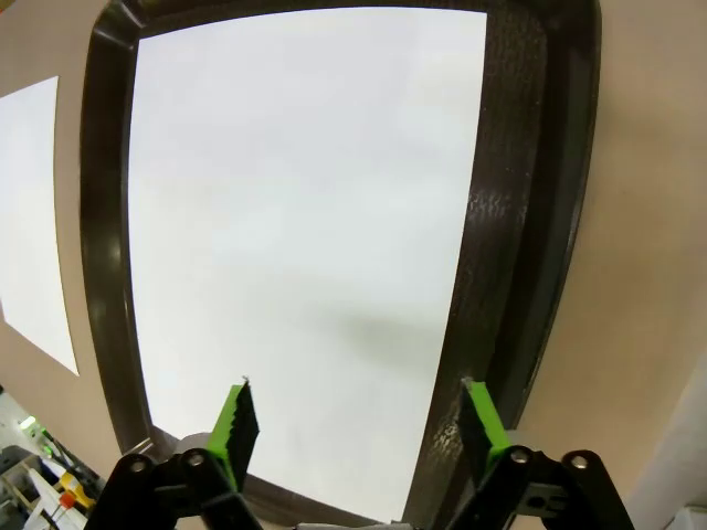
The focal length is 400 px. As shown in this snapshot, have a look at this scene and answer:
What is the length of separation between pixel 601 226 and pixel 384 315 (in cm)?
11.3

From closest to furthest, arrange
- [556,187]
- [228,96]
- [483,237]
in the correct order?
[556,187]
[483,237]
[228,96]

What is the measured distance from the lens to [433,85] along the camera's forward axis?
161 mm

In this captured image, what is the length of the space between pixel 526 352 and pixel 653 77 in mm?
143

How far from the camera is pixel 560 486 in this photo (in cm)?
8.5

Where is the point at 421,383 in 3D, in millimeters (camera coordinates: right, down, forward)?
(35, 56, 201)

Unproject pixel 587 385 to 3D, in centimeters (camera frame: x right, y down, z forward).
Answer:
(11.9, 5.6, 17.5)

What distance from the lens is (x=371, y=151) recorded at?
0.179 meters

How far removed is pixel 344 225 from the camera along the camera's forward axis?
0.193 meters

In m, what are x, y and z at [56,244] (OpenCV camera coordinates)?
(-0.275, -0.030, 0.295)

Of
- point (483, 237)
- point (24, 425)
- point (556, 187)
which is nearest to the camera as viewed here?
point (556, 187)

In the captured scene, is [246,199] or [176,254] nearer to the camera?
[246,199]

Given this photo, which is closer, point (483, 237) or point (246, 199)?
point (483, 237)

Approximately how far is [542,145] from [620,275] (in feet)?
0.233

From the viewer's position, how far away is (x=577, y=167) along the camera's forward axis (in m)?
0.135

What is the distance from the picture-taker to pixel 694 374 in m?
0.152

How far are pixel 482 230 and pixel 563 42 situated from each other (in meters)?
0.093

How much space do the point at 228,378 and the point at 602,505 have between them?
0.746 ft

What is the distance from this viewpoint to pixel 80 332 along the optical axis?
315 millimetres

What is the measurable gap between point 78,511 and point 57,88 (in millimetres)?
1093

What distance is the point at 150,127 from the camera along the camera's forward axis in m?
0.218

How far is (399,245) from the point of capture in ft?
0.610

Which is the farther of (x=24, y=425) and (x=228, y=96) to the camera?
(x=24, y=425)
